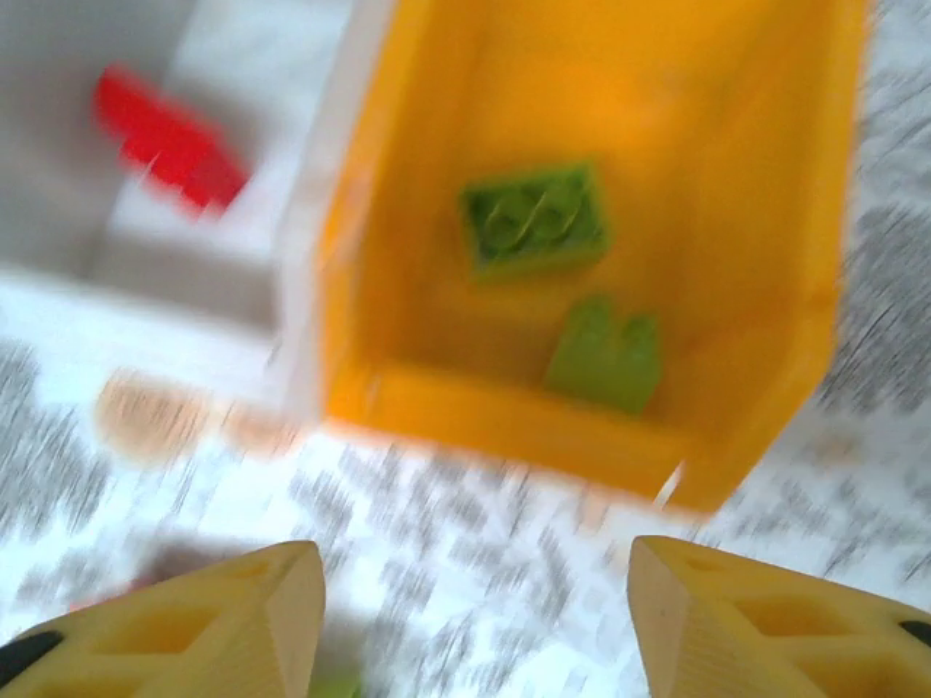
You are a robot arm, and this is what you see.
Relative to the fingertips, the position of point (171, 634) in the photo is lower.
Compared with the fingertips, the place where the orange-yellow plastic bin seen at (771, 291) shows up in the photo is higher.
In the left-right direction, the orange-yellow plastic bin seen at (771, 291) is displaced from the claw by 3 inches to the right.
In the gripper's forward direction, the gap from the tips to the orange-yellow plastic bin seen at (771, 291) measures 3 inches.
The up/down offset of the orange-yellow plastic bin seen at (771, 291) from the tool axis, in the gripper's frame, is 1 inch up.
